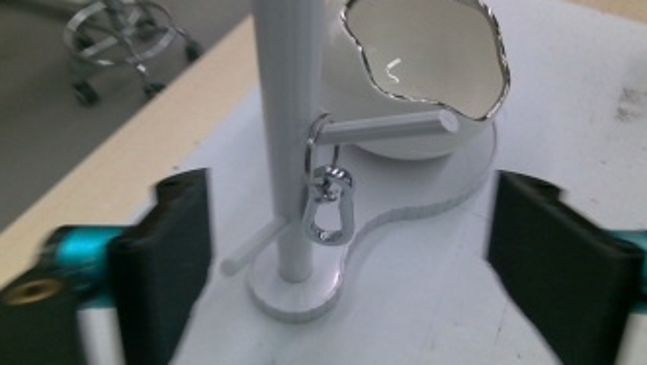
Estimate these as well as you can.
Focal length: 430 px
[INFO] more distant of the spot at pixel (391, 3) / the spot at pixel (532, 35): The spot at pixel (532, 35)
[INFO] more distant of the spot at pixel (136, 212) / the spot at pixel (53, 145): The spot at pixel (53, 145)
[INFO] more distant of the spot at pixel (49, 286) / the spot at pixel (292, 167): The spot at pixel (292, 167)
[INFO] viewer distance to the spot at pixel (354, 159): 30.6 cm
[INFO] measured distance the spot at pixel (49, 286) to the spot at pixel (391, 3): 28.9 cm
